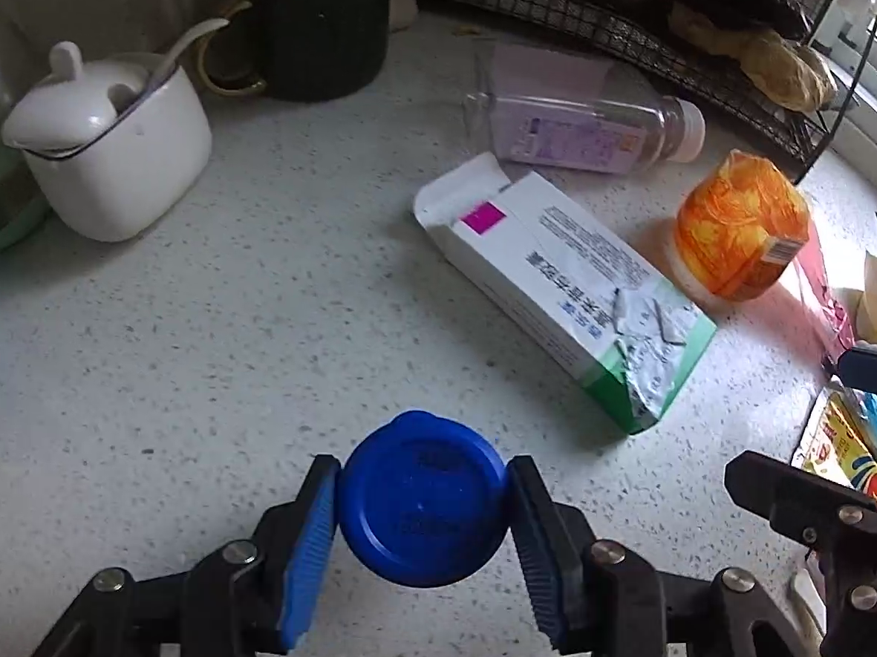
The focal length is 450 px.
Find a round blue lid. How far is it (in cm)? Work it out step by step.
Location: (420, 498)
Edge pixels: (346, 463), (502, 541)
Apparent size = sqrt((502 - 346)^2 + (541 - 463)^2) = 174 px
Physical size: about 4.1 cm
Depth = focal length * physical size / apparent size = 450 * 4.1 / 174 = 10.6 cm
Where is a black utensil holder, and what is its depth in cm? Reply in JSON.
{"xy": [315, 33], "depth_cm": 19.1}
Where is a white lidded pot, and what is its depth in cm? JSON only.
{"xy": [115, 150], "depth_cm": 14.4}
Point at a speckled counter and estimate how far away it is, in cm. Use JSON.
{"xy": [189, 322], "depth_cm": 17.4}
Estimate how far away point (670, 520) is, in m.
0.150
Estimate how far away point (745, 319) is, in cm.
19.1
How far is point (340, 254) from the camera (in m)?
0.191
